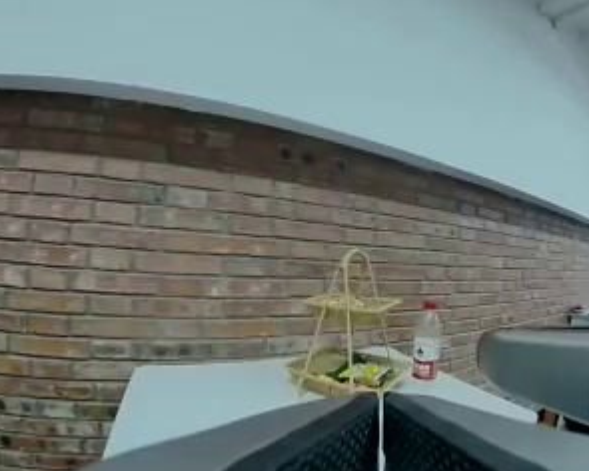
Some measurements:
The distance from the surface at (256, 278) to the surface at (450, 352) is 83.9 cm.
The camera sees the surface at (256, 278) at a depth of 85.1 cm.
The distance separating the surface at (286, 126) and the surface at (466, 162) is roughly 63.8 cm.
